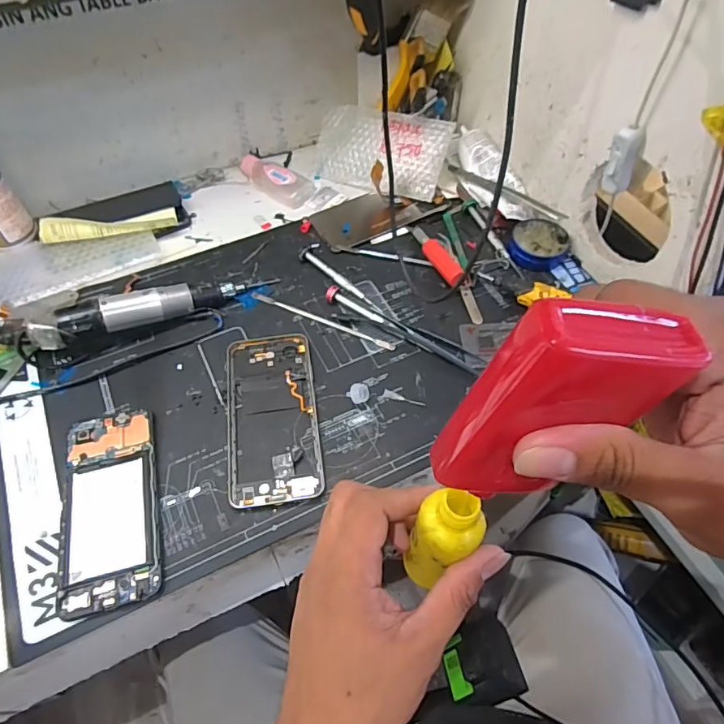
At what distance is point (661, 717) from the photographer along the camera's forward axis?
0.453 m

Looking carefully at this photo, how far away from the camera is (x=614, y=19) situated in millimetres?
416

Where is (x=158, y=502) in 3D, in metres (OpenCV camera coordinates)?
(-0.163, 0.113, 0.391)

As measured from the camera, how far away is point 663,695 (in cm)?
47.2

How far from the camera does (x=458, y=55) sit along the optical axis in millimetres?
599

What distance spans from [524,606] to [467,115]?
1.945 ft

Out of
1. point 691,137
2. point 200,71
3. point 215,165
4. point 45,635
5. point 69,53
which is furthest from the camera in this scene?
point 215,165

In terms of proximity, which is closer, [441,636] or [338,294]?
[441,636]

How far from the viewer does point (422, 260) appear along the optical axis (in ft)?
1.795

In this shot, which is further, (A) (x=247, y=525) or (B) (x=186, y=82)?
(B) (x=186, y=82)

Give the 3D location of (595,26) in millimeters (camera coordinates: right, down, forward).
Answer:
(194, -279, 431)

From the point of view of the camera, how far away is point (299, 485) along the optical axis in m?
0.400

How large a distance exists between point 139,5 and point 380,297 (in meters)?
0.361

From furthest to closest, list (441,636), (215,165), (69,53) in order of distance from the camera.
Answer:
(215,165), (69,53), (441,636)

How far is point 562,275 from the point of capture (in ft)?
1.754

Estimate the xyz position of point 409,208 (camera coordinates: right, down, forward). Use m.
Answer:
(0.055, -0.179, 0.592)

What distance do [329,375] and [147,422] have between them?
165 mm

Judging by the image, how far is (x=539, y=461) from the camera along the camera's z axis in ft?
0.574

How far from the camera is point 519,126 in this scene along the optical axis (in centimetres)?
54.4

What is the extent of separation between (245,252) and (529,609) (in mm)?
519

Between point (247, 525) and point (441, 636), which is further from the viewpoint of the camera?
point (247, 525)

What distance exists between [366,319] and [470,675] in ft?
1.223

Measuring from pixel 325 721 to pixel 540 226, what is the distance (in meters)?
0.503
